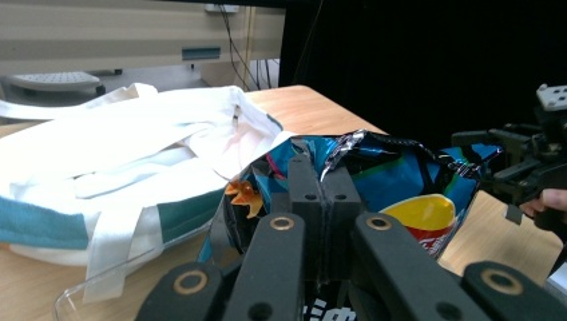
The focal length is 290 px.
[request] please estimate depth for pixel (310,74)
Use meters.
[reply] The camera is 1.56 m from pixel (310,74).
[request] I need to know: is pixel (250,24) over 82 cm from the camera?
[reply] yes
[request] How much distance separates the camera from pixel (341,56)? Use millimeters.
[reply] It's 1576 mm away.
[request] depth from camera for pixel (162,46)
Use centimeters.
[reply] 138 cm, roughly.
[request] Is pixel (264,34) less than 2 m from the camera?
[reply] yes
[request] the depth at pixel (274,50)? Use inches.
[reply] The camera is 68 in from pixel (274,50).
